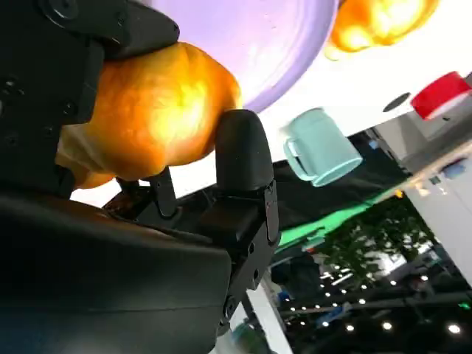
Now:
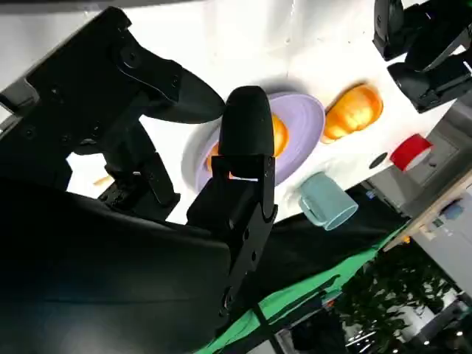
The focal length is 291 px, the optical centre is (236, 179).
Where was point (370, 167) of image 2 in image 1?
[384, 111]
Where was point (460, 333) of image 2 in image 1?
[425, 278]
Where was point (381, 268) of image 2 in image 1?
[366, 216]
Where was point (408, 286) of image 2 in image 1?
[389, 235]
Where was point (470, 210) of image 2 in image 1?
[470, 171]
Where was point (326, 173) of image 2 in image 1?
[325, 111]
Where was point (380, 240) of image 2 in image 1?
[374, 196]
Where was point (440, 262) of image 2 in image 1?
[427, 218]
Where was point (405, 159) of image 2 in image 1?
[432, 105]
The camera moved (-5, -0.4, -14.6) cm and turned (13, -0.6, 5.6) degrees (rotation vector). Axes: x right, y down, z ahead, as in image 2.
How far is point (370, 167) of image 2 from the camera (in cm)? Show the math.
Match in image 1: (384, 111)
Lens distortion: small
Without the rotation = (384, 111) rotated by (-13, 0.6, -5.6) degrees = (379, 164)
Parallax in x = 379 - 370 = 9 px, too small to triangulate
Depth ≈ 72.0 cm
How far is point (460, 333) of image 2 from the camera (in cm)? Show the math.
Match in image 1: (425, 278)
Lens distortion: small
Without the rotation = (425, 278) rotated by (-13, 0.6, -5.6) degrees = (463, 338)
Parallax in y = 338 - 333 = 5 px, too small to triangulate
Depth ≈ 410.9 cm
